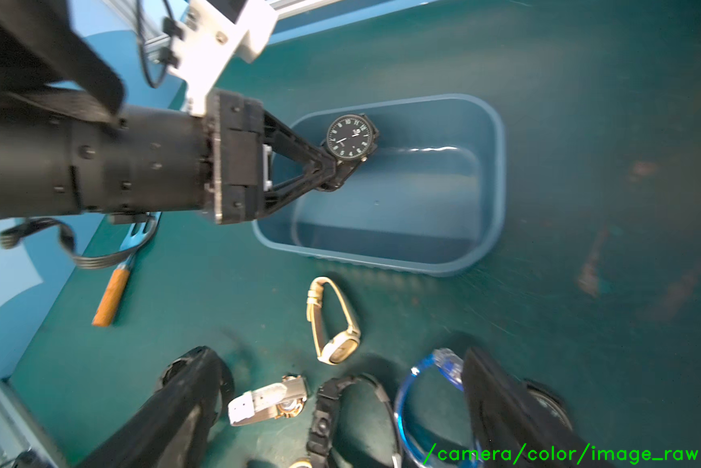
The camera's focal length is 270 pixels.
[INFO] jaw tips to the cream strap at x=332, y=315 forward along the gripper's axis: 15.4 centimeters
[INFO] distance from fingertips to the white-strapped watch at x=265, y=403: 17.1 centimeters
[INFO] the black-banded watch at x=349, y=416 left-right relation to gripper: Right
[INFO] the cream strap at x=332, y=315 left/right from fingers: Left: 0.2 centimeters
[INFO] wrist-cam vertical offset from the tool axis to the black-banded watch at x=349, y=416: Down: 17.1 centimeters
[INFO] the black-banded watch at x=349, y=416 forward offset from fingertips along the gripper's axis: 8.2 centimeters
